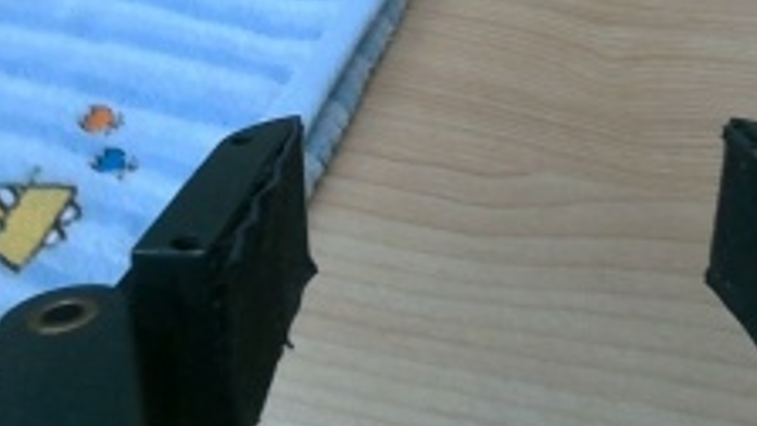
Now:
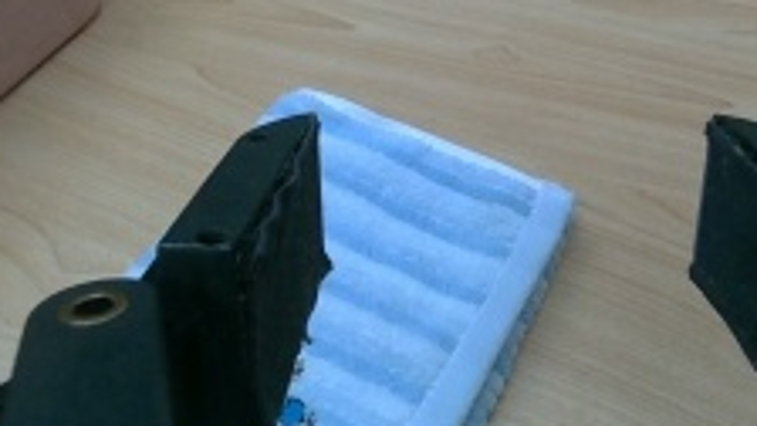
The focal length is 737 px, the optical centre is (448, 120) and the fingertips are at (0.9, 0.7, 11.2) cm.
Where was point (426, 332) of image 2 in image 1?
[257, 69]
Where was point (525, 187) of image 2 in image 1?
out of view
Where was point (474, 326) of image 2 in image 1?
[310, 57]
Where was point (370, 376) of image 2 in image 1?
[196, 117]
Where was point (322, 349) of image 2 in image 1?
[146, 103]
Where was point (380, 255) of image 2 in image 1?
[207, 14]
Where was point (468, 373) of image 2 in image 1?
[306, 98]
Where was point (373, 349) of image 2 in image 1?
[199, 92]
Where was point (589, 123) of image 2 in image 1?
out of view
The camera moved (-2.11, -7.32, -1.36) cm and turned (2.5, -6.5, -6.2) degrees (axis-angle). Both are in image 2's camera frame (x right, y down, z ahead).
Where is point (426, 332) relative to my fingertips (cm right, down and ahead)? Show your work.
Match in image 1: (257, 69)
Lens distortion: small
Corrected for the turn = (257, 69) rotated by (-2.5, 6.5, 6.2) degrees = (349, 87)
Shift in y = 87 − 332 = -245 px
Pixels from centre = 87 − 120 = -33 px
Depth = (focal length × move down − pixels from centre × move ahead) ÷ shift = (737 × (-7.32) − (-33) × (-1.36)) ÷ (-245) = (-5394.84 − 44.88) ÷ (-245) = -5439.72 ÷ (-245) = 22.2 cm
Right of the camera = (x − centre x) × depth ÷ focal length = (426 − 448) × 22.2 ÷ 737 = -0.7 cm
Down from the camera = (y − centre y) × depth ÷ focal length = (332 − 120) × 22.2 ÷ 737 = 6.4 cm
Offset = (right, down, depth) − fingertips = (-0.7, 6.4, 22.2) − (0.9, 0.7, 11.2) = (-1.6, 5.7, 11.0) cm
Between the fingers? no
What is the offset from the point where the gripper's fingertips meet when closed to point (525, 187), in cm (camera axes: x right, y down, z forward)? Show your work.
Match in image 1: out of view, so can't triangulate
Estimated depth ≈ 25.1 cm
Right of the camera = (x − centre x) × depth ÷ focal length = (525 − 448) × 25.1 ÷ 737 = 2.6 cm
Down from the camera = (y − centre y) × depth ÷ focal length = (187 − 120) × 25.1 ÷ 737 = 2.3 cm
Offset = (right, down, depth) − fingertips = (2.6, 2.3, 25.1) − (0.9, 0.7, 11.2) = (1.7, 1.6, 13.9) cm
Between the fingers? no
